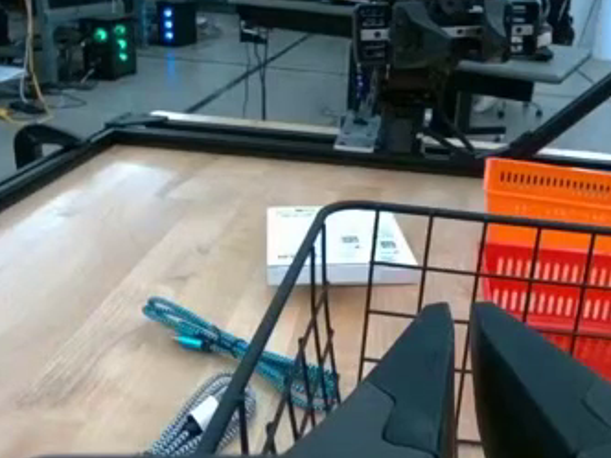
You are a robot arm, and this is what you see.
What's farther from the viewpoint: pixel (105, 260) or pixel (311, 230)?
pixel (105, 260)
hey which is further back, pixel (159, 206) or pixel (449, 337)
pixel (159, 206)
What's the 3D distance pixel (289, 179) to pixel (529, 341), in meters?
0.614
